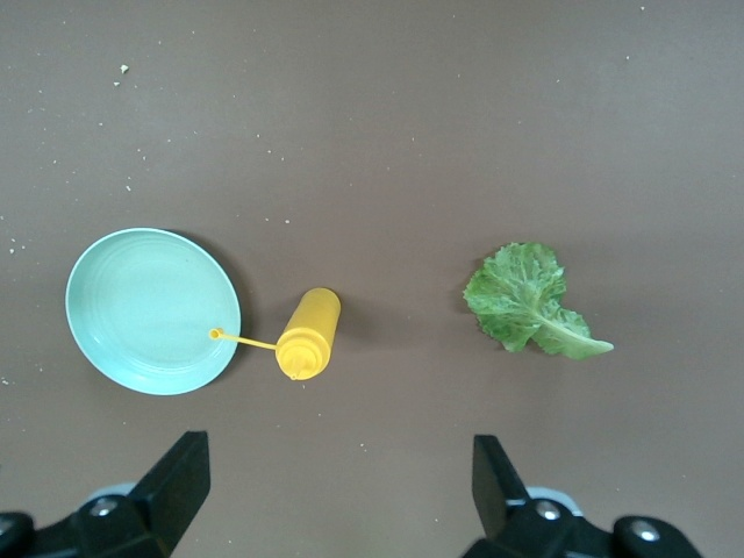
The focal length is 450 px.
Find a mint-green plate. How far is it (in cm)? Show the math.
Pixel: (152, 310)
Edge pixels: (65, 311), (240, 311)
Size in the image = 240 - 65 = 175 px
Real size: about 19.9 cm
Distance = focal length * real size / size in the image = 450 * 19.9 / 175 = 51.2 cm
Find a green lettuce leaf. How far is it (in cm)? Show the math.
Pixel: (523, 300)
Edge pixels: (494, 254), (557, 353)
Size in the image = sqrt((557 - 494)^2 + (353 - 254)^2) = 117 px
Real size: about 13.8 cm
Distance = focal length * real size / size in the image = 450 * 13.8 / 117 = 53.1 cm
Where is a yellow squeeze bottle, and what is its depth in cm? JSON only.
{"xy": [309, 334], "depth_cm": 38.5}
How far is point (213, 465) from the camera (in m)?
0.582
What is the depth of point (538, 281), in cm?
49.6
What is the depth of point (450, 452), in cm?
57.1
